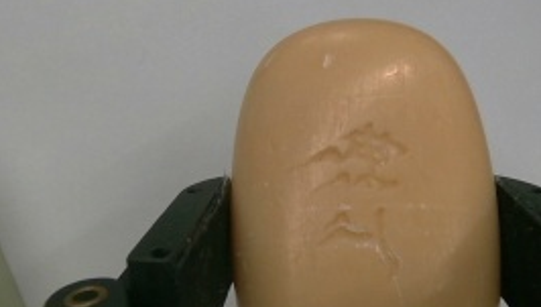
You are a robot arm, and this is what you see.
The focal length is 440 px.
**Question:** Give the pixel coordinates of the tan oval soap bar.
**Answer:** (367, 143)

